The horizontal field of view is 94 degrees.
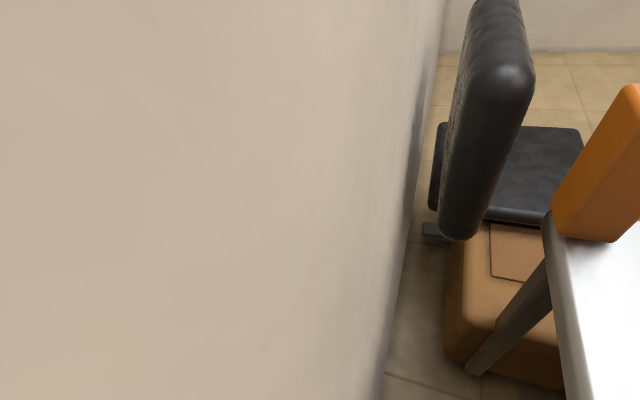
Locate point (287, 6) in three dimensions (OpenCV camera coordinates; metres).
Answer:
(-0.008, -0.051, 0.078)

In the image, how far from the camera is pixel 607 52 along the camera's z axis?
2082 millimetres

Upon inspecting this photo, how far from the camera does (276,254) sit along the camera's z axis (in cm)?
9.3

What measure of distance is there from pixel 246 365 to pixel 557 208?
1.656 feet

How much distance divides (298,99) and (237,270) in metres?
0.054

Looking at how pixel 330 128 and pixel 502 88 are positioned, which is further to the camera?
pixel 502 88

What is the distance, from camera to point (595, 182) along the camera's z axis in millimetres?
349

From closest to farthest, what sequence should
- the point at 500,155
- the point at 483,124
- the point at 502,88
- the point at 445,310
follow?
the point at 502,88 → the point at 483,124 → the point at 500,155 → the point at 445,310

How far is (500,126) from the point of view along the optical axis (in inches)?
18.66

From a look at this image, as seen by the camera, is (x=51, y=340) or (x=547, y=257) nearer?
(x=51, y=340)

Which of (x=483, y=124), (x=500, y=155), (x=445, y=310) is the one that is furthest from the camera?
(x=445, y=310)

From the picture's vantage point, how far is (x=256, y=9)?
6.6 cm

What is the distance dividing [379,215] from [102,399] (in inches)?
11.33

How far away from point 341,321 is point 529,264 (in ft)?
2.671

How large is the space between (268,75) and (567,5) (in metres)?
2.812

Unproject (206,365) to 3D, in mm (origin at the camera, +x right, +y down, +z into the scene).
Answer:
(-25, 37, 67)

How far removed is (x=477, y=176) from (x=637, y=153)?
0.253 metres

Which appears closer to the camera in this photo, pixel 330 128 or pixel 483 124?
pixel 330 128

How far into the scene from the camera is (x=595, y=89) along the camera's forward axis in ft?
6.039

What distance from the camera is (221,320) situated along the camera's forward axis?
0.229 ft

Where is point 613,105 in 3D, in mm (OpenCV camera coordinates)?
(327, -105, 333)

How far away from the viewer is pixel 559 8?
6.559 feet

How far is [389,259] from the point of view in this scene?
533mm
